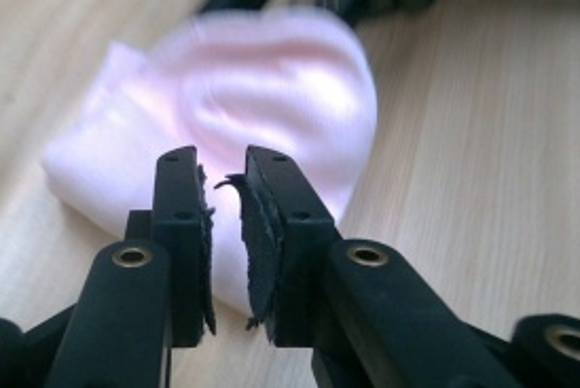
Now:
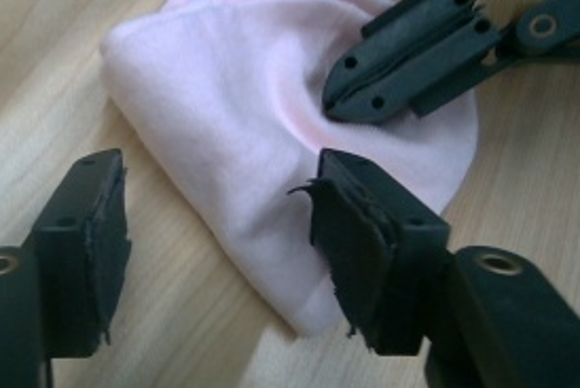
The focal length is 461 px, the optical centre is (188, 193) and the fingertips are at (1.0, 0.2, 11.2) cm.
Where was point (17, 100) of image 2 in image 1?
out of view
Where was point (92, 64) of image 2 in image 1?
[38, 179]
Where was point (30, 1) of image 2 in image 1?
out of view
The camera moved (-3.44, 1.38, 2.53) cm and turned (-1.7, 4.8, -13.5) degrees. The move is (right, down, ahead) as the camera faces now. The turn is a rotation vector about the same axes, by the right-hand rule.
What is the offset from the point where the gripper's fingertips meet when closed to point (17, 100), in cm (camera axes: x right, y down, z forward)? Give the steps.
Same point in image 1: out of view, so can't triangulate
Estimated depth: about 12.0 cm
Right of the camera = (x - centre x) * depth / focal length = (17 - 188) * 12.0 / 461 = -4.5 cm
Down from the camera = (y - centre y) * depth / focal length = (100 - 193) * 12.0 / 461 = -2.4 cm
Offset = (right, down, depth) - fingertips = (-4.5, -2.4, 12.0) - (1.0, 0.2, 11.2) = (-5.5, -2.6, 0.8) cm
If I closed now, would that point be between the fingertips? no
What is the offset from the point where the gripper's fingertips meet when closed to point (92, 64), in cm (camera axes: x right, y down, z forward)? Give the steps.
Same point in image 1: (38, 179)
Lens distortion: small
With the camera's turn undone = (38, 179) rotated by (1.7, -4.8, 13.5) degrees = (3, 124)
Parallax in x = 3 - 92 = -89 px
Pixels from centre = 3 - 188 = -185 px
Depth = (focal length * move right - pixels from centre * move ahead) / parallax = (461 * (-3.44) - (-185) * 2.53) / (-89) = (-1585.84 - (-468.05)) / (-89) = -1117.79 / (-89) = 12.6 cm
Right of the camera = (x - centre x) * depth / focal length = (92 - 188) * 12.6 / 461 = -2.6 cm
Down from the camera = (y - centre y) * depth / focal length = (64 - 193) * 12.6 / 461 = -3.5 cm
Offset = (right, down, depth) - fingertips = (-2.6, -3.5, 12.6) - (1.0, 0.2, 11.2) = (-3.6, -3.7, 1.4) cm
If I closed now, would that point be between the fingertips? no
